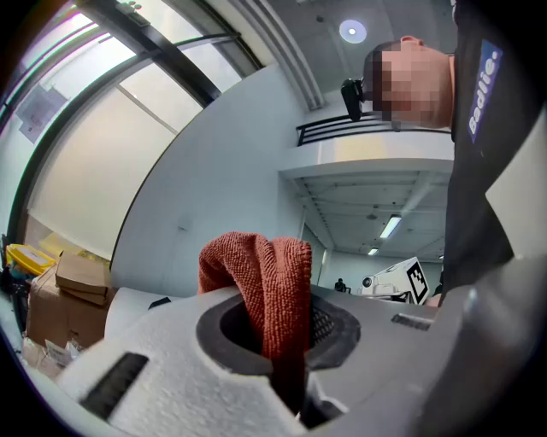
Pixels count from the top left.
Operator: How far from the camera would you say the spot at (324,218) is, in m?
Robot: I'd say 3.05 m.
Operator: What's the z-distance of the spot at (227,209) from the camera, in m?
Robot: Estimated at 1.10 m.
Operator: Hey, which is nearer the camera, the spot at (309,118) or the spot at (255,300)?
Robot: Closer: the spot at (255,300)
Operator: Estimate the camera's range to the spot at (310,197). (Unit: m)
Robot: Around 2.28 m.
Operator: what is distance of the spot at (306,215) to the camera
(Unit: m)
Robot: About 2.59 m from the camera.
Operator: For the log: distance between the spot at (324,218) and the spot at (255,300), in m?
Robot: Somewhere around 3.24 m.
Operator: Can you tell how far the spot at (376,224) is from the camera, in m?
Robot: About 2.43 m.
